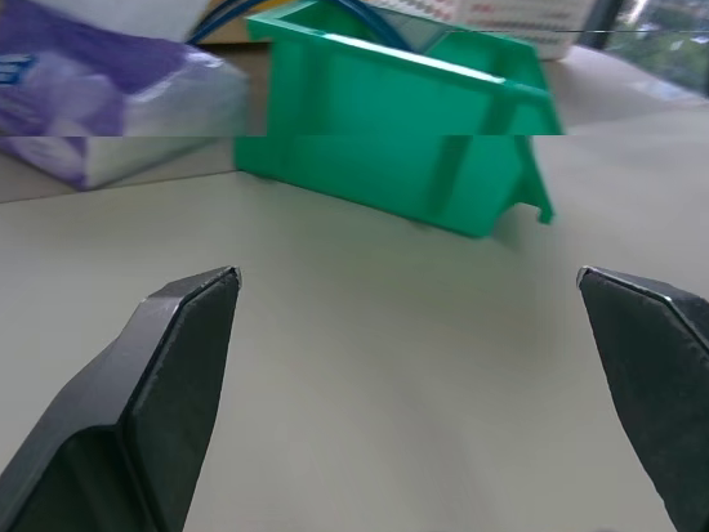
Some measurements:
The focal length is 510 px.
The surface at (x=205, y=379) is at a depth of 8 centimetres.
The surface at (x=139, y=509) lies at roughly 7 centimetres from the camera.
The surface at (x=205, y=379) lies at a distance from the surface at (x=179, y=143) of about 21 centimetres.
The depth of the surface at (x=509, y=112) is 22 centimetres.
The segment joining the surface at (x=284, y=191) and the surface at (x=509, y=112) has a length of 13 centimetres.
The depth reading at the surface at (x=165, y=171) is 27 centimetres.
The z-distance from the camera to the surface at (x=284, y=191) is 28 centimetres.
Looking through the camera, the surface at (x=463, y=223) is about 26 centimetres away.
